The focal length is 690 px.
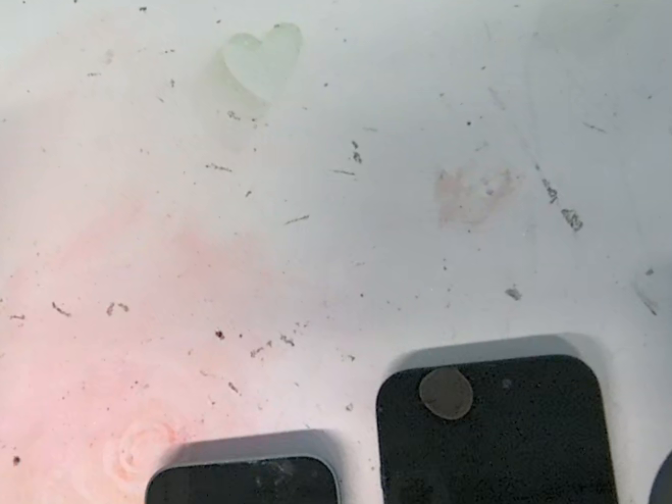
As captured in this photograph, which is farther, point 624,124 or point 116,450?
point 624,124

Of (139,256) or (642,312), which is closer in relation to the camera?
(642,312)

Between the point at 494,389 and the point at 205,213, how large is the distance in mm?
127

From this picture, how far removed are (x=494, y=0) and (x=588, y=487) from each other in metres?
0.177

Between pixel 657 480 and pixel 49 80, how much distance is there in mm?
284

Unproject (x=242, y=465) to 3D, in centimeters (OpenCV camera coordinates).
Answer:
(-3.4, 7.2, 23.7)

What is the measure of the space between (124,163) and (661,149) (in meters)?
0.204

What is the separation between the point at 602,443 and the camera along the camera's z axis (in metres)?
0.232

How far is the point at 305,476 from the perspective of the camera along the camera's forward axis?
0.771 feet

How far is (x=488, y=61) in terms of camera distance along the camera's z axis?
291 mm

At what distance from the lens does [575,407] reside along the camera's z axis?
23.6cm

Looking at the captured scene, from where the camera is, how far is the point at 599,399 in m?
0.236

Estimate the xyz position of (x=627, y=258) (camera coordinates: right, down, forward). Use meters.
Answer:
(0.098, 0.005, 0.260)

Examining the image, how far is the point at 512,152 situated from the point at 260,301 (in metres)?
0.107

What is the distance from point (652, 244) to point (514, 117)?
0.212 ft

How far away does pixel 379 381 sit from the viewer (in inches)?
9.96

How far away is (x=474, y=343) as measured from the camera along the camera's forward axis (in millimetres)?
254

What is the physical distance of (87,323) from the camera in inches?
10.64

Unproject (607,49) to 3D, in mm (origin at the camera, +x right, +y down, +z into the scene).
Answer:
(97, -67, 288)

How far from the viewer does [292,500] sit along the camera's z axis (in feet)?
0.764
